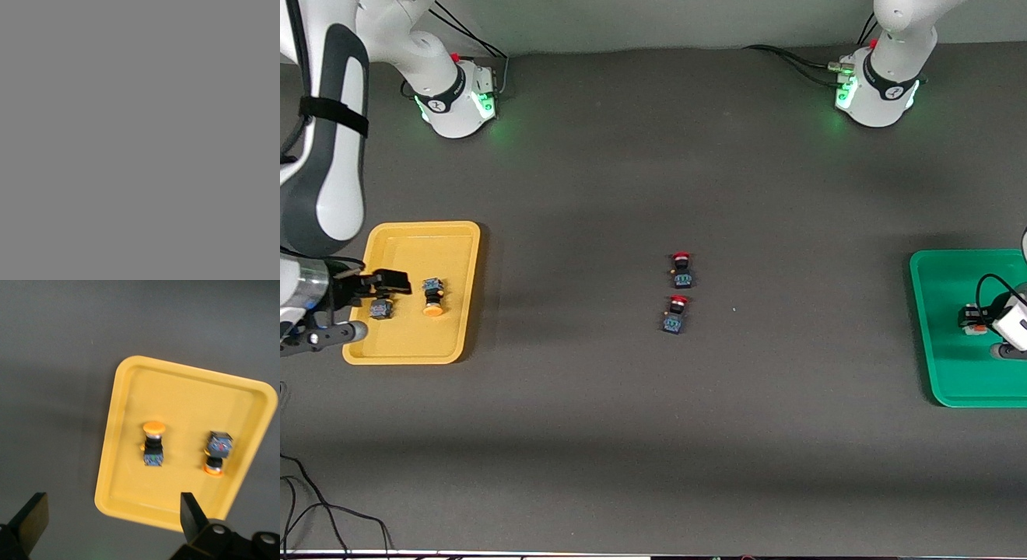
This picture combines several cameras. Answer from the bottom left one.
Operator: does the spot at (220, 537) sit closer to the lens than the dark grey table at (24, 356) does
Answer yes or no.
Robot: yes
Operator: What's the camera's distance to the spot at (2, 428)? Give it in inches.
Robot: Depth: 18 inches.
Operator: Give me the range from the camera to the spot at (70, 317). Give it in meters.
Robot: Depth: 0.37 meters.
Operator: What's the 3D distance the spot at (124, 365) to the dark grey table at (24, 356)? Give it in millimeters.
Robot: roughly 189 millimeters
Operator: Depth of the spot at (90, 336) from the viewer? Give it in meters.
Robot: The spot at (90, 336) sits about 0.38 meters away.
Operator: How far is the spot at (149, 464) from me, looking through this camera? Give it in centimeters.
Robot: Depth: 43 centimeters.
